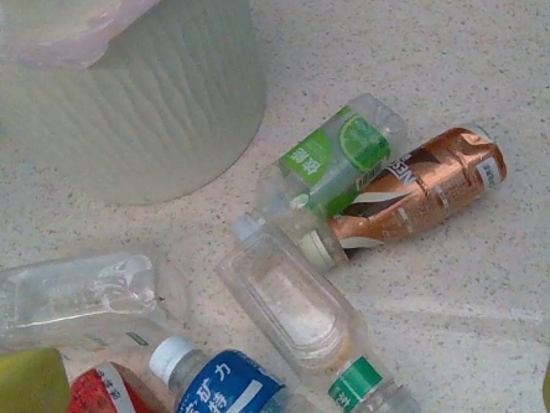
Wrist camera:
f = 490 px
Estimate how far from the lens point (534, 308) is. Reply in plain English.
The range from the camera to point (534, 308) is 34.7 cm.

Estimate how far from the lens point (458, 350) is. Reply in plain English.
The range from the camera to point (458, 350) is 34.4 cm.

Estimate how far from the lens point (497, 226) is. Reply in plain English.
The range from the camera to point (497, 226) is 38.1 cm.

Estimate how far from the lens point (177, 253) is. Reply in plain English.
The range from the camera to point (177, 253) is 42.3 cm.

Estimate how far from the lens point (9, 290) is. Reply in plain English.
The range from the camera to point (9, 290) is 33.7 cm.

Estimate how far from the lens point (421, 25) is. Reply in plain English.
The range from the camera to point (421, 25) is 49.5 cm.

